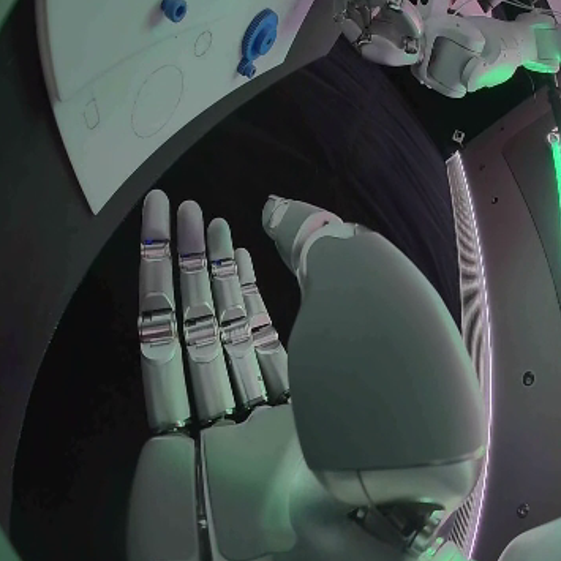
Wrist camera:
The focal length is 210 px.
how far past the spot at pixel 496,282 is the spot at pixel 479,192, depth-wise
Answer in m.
roughly 0.44 m
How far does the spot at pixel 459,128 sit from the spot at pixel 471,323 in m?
roughly 2.22 m
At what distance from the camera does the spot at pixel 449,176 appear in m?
roughly 2.21 m
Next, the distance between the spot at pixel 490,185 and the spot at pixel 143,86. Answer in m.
roughly 2.81 m
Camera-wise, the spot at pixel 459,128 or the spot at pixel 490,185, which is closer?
the spot at pixel 490,185
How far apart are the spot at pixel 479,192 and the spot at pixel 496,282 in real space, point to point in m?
roughly 1.02 m
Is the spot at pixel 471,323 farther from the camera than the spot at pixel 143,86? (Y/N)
Y
